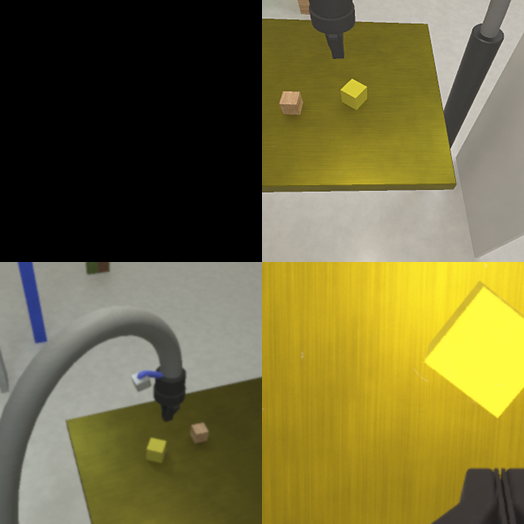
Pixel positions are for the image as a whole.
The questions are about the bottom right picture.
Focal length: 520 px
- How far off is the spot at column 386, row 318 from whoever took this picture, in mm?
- Roughly 260 millimetres.
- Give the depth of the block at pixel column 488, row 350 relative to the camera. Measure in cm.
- About 21.7 centimetres from the camera.
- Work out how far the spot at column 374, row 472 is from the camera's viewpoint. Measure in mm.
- The depth is 283 millimetres.
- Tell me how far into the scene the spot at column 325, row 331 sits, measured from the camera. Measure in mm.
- 265 millimetres.
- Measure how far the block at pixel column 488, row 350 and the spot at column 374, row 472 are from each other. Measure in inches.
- About 4.0 inches, straight-line.
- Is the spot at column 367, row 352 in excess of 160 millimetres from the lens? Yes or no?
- yes
